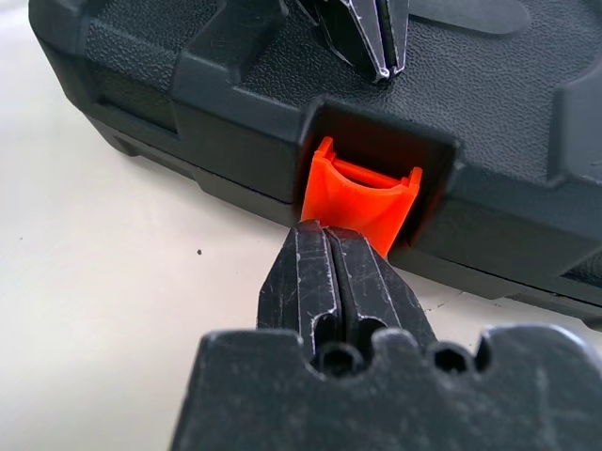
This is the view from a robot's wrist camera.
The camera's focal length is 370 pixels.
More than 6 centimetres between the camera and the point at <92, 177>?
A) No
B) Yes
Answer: B
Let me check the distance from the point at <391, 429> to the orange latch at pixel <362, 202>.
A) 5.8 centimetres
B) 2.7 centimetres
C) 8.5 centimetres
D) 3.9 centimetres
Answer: A
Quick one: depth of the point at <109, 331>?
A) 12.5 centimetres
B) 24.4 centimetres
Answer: A
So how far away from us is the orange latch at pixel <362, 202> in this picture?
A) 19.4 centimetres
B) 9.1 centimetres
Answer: B
